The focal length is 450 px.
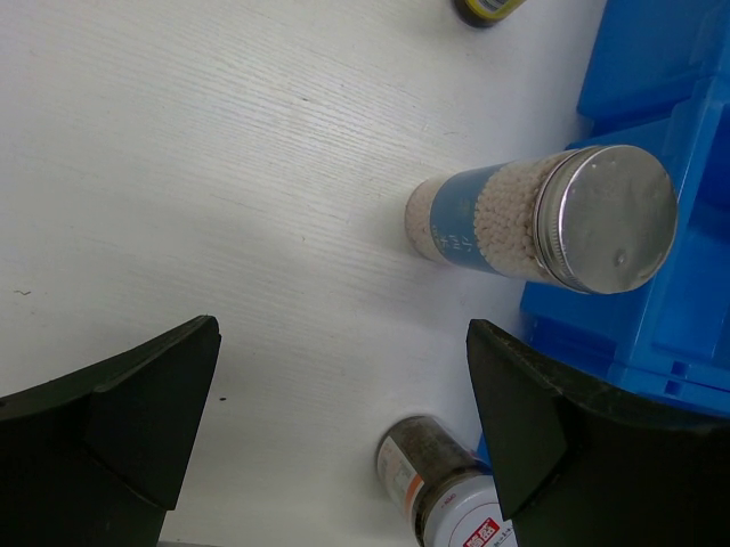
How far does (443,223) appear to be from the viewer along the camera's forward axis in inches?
9.79

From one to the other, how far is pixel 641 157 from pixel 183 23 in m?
0.244

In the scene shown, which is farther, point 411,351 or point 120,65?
point 411,351

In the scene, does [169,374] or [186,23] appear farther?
[186,23]

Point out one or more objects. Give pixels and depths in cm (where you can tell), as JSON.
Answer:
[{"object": "shaker", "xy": [542, 222], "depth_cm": 17.0}, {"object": "blue bin", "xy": [673, 103]}, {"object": "dark-filled jar", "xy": [434, 484], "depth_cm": 24.6}, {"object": "table", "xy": [207, 171], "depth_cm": 26.4}, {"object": "bottle", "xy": [491, 10]}]

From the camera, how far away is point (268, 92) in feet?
0.881

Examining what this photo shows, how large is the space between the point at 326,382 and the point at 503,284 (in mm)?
146

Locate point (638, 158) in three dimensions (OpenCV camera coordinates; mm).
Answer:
(106, -45, 166)

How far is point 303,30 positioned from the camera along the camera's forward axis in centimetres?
27.0

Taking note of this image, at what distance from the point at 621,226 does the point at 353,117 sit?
175 mm

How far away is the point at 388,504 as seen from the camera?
0.324 meters

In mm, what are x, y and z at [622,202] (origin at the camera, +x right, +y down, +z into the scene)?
(100, -28, 166)

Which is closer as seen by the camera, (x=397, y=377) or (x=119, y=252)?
(x=119, y=252)

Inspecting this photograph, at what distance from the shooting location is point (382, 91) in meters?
0.287

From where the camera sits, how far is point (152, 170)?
257 millimetres

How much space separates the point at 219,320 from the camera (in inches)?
10.90

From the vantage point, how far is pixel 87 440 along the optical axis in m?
0.080

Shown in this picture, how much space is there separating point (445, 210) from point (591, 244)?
0.304 ft
